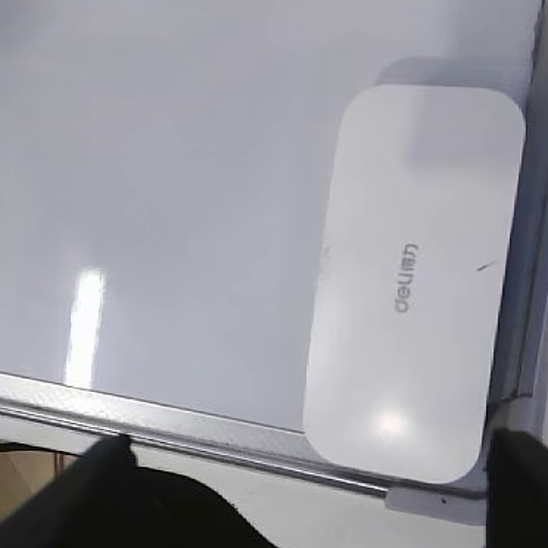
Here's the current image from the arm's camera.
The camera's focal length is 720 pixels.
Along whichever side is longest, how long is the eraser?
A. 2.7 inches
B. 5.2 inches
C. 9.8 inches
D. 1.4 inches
B.
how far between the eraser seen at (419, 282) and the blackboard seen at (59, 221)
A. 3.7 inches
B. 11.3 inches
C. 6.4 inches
C.
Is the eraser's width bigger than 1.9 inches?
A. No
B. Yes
B.
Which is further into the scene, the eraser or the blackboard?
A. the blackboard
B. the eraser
A.
